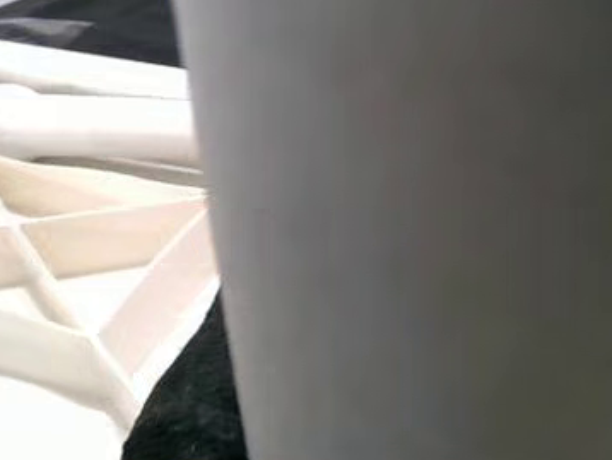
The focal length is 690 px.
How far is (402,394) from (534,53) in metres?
0.031

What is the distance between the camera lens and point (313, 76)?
0.050 m

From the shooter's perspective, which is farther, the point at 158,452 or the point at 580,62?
the point at 158,452

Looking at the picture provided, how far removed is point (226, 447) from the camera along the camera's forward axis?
0.231ft

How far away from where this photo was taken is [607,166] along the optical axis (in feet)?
0.148

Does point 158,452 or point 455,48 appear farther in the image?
point 158,452

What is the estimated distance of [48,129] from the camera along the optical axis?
37.7 centimetres

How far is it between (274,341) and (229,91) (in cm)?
2.3

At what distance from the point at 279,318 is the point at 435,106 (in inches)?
0.99

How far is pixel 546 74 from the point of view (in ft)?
0.143

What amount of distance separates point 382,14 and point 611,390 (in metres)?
0.034

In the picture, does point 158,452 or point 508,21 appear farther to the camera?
point 158,452

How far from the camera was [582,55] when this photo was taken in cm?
4.3

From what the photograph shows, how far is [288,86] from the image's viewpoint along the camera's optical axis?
0.052 meters

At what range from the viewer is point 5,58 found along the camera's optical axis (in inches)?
16.06

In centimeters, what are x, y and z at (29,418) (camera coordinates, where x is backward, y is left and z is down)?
(-24.8, 9.2, 6.3)

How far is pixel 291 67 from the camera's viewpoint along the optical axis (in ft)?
0.167

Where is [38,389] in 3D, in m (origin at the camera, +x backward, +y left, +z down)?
(-0.258, 0.093, 0.055)

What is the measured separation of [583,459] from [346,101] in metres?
0.036

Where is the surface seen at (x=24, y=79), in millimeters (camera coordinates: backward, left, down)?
(-390, 153, -84)
